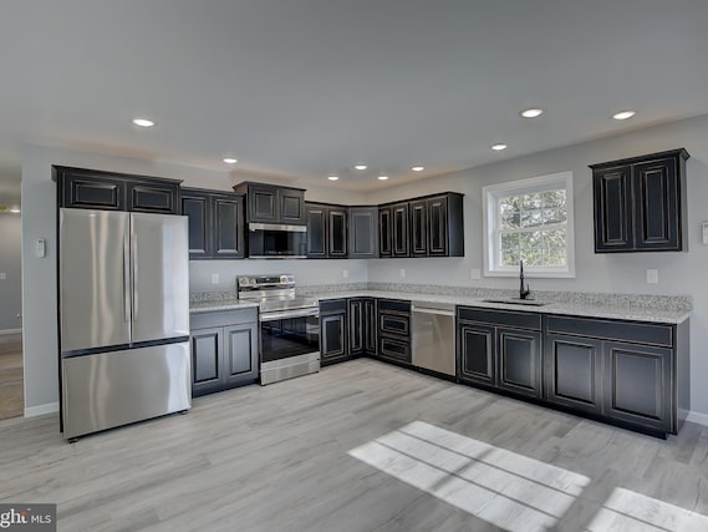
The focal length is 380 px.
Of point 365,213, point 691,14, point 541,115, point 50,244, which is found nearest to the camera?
point 691,14

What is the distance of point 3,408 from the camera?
3962 mm

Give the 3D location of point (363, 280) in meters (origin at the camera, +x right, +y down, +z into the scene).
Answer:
(0.18, 0.25, 6.38)

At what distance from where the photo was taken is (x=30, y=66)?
2.32 meters

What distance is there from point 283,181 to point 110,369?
319 cm

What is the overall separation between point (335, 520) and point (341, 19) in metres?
2.62

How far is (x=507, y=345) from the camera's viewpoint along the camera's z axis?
379 centimetres

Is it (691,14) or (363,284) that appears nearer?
(691,14)

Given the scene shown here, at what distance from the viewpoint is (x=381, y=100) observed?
9.15ft

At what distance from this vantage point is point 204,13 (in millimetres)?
1812

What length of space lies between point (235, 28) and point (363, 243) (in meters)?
3.99

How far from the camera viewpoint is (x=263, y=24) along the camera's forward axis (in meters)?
1.91

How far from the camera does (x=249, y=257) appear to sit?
475 centimetres

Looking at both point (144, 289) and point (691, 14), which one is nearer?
point (691, 14)

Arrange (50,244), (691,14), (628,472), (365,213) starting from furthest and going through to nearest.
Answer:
(365,213)
(50,244)
(628,472)
(691,14)

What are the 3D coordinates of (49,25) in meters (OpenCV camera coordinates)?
(-1.49, -1.18, 1.92)

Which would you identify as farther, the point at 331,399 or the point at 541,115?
the point at 331,399

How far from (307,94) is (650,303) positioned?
137 inches

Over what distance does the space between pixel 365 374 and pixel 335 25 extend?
12.7 ft

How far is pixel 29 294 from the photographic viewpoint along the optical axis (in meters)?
3.76

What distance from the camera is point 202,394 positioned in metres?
4.10

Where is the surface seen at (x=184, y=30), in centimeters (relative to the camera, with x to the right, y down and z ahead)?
(-85, -119, 195)

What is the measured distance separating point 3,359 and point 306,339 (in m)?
4.86
